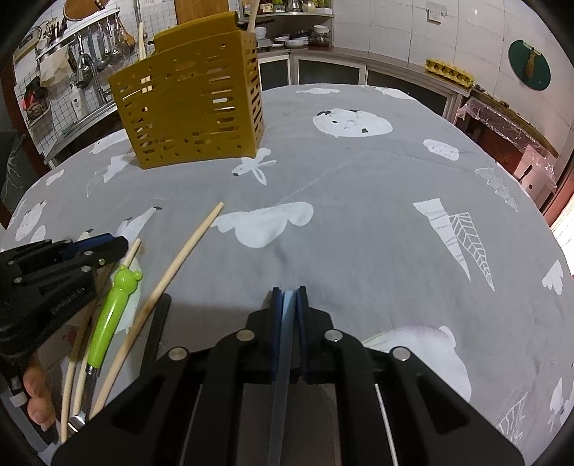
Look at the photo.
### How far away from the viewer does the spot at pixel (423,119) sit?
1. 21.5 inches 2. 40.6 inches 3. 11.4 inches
3. 11.4 inches

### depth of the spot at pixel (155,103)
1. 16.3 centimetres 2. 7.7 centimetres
1. 16.3 centimetres

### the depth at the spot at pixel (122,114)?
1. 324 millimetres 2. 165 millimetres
2. 165 millimetres

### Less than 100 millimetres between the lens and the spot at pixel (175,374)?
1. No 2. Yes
2. Yes

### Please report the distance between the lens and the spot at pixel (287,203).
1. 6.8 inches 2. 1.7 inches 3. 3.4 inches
1. 6.8 inches

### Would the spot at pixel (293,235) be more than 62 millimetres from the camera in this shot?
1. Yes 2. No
1. Yes

